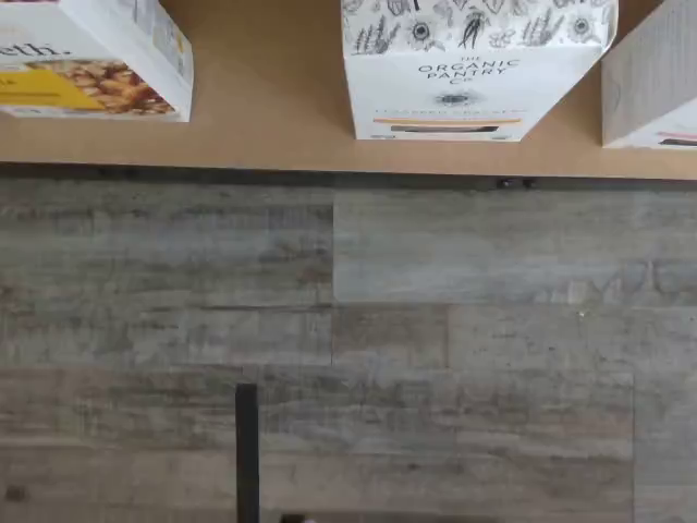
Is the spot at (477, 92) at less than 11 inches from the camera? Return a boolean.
false

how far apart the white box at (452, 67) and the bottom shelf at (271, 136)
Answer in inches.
7.8 inches

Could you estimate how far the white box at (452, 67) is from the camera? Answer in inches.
12.5 inches

